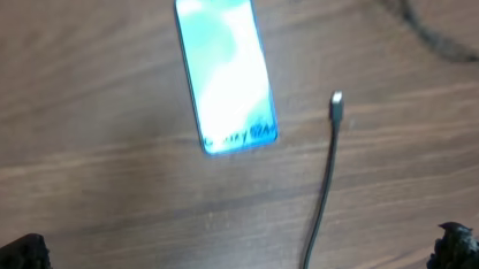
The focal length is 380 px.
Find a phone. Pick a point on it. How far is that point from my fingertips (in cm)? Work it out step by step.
Where the fingertips would meet: pixel (226, 254), depth ≈ 9.5 cm
Phone: pixel (214, 13), depth ≈ 36.4 cm
Forward = object depth − fingertip depth = 36.4 − 9.5 = 26.9 cm
Right of the fingertips ≈ -1.4 cm
Down from the fingertips ≈ -14.0 cm
Total distance = √(forward² + right² + down²) = √(26.9² + (-1.4)² + (-14.0)²) = 30.4 cm
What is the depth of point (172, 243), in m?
0.365
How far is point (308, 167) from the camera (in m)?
0.380
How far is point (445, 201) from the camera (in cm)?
39.6
